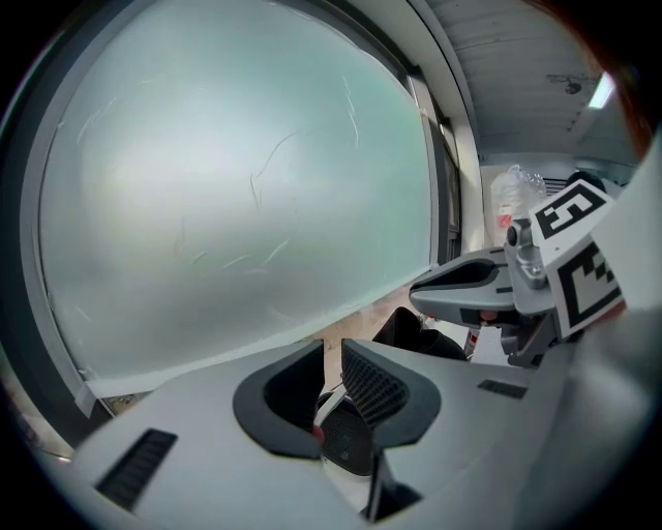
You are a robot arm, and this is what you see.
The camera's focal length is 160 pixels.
What's the distance from my viewpoint to the spot at [338, 247]?
432 millimeters
is the spot at [405, 159] nearer to camera compared to the spot at [264, 340]
Answer yes or no.
No
how far apart the spot at [322, 155] and the spot at [420, 301]
404 millimeters
Distance of the spot at [420, 301] from the lens?
140 millimeters
Estimate the distance from the camera to the spot at [322, 182].
370 millimeters
What's the z-distance of the spot at [313, 197] from the camera?
361 millimeters
What's the distance from my viewpoint to the spot at [322, 155]?
361 millimeters
